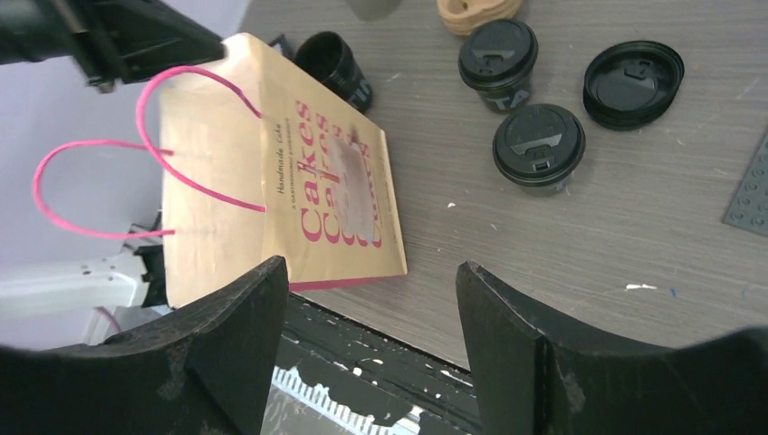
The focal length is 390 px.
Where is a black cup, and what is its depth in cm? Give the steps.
Position in the image: (500, 49)
Opposite edges: (459, 57), (531, 70)
Size in the image = √((531 - 459)² + (70 - 57)²) = 73 px
Real size ≈ 8.1 cm
Depth = focal length × real size / size in the image = 390 × 8.1 / 73 = 43.3 cm
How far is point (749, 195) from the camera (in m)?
0.39
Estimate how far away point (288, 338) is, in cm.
58.8
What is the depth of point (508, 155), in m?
0.40
